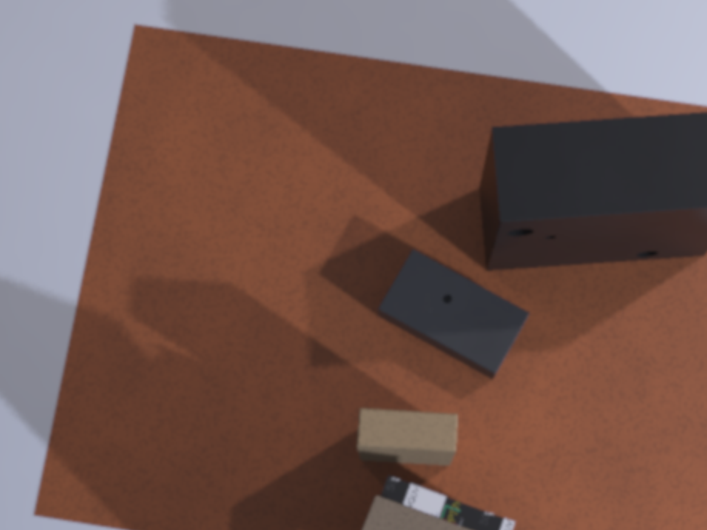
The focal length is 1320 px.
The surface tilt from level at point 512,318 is 0°.
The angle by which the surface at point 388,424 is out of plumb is 90°.
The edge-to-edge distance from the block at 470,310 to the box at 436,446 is 4 centimeters.
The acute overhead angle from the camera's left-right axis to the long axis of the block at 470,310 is 30°.
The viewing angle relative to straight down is 15°.
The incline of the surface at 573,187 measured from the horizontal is 0°.
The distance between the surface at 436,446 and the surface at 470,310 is 11 centimeters.
